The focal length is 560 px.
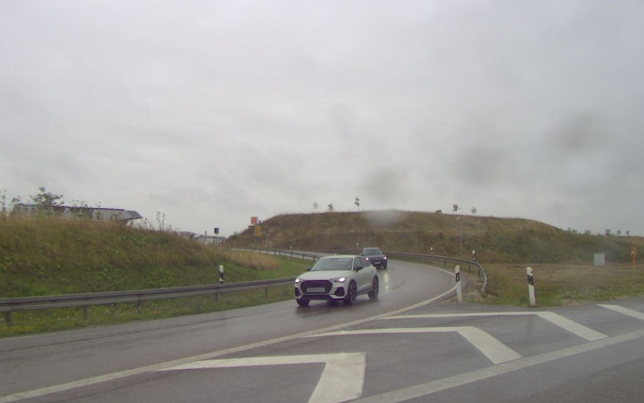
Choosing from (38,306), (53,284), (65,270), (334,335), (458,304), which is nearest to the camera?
(334,335)

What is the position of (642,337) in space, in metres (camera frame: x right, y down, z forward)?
(5.30, 2.22, 9.86)

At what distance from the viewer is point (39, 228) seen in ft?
66.0

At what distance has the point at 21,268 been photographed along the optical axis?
17221 mm

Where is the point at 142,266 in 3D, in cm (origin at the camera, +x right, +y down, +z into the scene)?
(-744, 256, 2227)

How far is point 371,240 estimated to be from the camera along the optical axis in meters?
68.8

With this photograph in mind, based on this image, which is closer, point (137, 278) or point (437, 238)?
point (137, 278)

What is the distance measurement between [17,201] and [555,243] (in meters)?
57.6

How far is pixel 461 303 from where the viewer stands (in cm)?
1569

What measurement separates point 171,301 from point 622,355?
1429 cm

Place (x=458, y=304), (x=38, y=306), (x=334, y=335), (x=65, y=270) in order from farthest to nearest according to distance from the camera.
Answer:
(x=65, y=270) → (x=458, y=304) → (x=38, y=306) → (x=334, y=335)

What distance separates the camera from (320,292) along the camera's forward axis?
680 inches

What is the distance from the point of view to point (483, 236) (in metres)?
55.0

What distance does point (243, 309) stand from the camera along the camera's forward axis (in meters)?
16.3

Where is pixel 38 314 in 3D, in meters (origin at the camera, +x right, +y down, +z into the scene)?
(-8.39, 3.18, 15.46)

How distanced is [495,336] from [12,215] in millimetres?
17758

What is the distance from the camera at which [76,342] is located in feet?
30.1

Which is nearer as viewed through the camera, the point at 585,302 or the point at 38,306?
the point at 38,306

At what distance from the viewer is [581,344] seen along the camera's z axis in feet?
29.6

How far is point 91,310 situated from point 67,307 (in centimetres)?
75

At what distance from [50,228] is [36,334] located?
36.9 ft

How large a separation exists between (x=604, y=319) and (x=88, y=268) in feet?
53.3

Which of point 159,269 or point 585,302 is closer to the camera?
point 585,302
